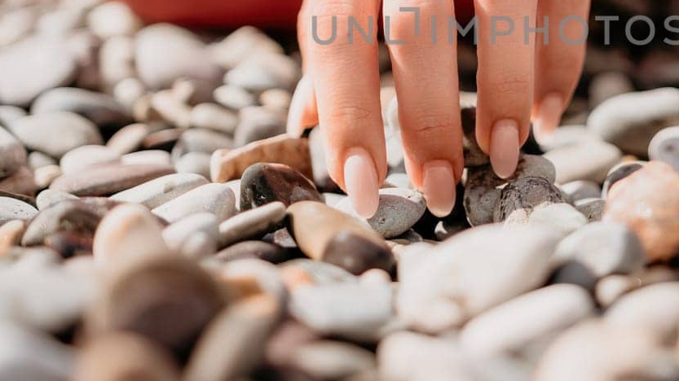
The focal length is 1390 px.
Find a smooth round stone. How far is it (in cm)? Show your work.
Position in the image: (473, 275)
Edges: (398, 308), (558, 237)
Span in the image = √((558 − 398)² + (308 − 237)²) = 175 px
Real span ≈ 4.5 cm
Distance = focal length × real span / span in the image = 1390 × 4.5 / 175 = 35.7 cm
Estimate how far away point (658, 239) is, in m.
0.37
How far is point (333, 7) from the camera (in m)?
0.42
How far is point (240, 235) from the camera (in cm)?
39.6
